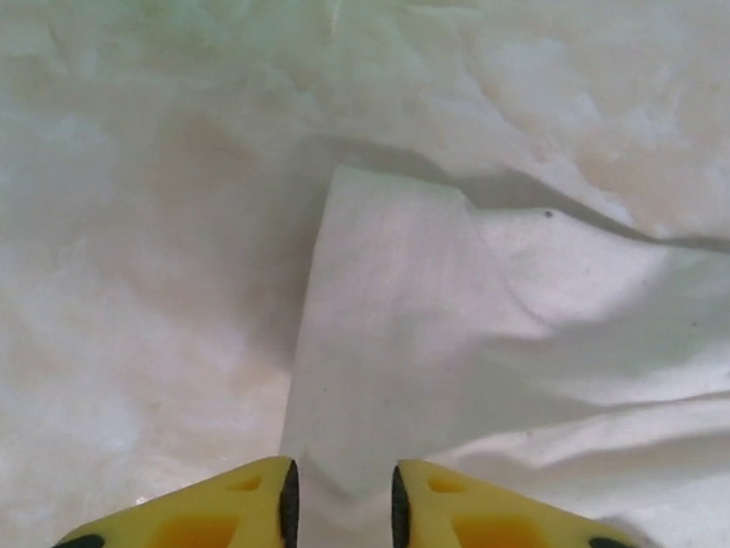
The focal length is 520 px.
The depth of pixel column 557, row 534 is 0.07 metres.
Looking through the camera, pixel column 428, row 295 is about 0.16 metres away.
Seen from the camera, pixel column 635, row 62 lies at a depth of 0.17 metres.
Pixel column 189, row 313 sits 0.16 metres from the camera.
The direct distance between pixel column 189, row 313 and pixel column 316, row 457 works out to 0.06 metres.
Between pixel column 428, row 295 and pixel column 557, row 534, the distance is 0.09 metres.
